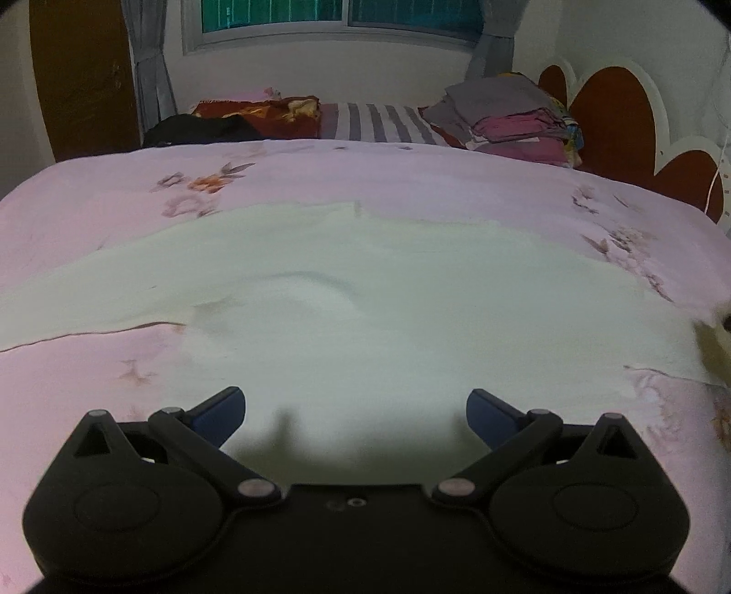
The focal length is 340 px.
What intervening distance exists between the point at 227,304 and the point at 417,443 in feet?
0.560

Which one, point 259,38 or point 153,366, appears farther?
point 259,38

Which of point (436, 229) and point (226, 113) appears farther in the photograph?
point (226, 113)

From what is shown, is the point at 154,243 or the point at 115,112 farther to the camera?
the point at 115,112

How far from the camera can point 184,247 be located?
0.291m

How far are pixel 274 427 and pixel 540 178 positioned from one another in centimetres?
52.4

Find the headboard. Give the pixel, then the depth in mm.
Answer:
(616, 119), 919 mm

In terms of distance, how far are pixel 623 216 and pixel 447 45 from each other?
155.0 centimetres

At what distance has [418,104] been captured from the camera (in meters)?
1.580

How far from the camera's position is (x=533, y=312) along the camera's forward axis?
26.7 centimetres

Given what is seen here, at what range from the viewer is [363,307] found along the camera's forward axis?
0.257 meters

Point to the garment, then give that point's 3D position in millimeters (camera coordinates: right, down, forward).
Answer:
[365,292], at (5, -14, 268)

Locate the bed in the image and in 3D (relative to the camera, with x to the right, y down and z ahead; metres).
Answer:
(114, 219), at (-0.293, -0.109, 0.318)

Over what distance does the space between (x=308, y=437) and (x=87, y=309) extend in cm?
23.1

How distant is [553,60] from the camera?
1228 mm

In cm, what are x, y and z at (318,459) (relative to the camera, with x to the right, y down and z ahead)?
(-2.4, 8.4, 17.9)

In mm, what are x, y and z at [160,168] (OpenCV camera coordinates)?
(-290, -207, 402)

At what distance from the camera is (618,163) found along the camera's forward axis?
3.177ft

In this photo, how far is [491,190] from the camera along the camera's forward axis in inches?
16.19

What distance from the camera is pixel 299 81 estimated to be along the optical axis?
1.458 metres
